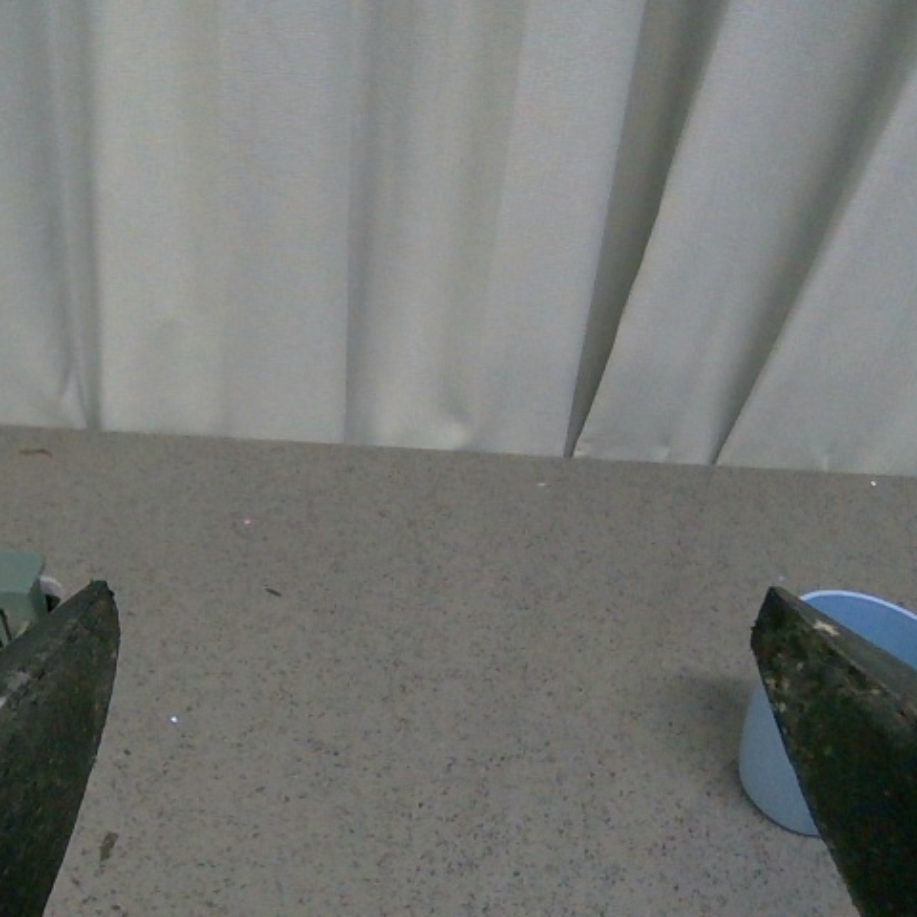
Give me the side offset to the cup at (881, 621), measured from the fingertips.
right 0.237 meters
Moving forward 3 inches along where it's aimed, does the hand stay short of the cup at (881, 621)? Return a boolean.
true
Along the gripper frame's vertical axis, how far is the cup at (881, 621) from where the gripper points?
down 0.174 meters
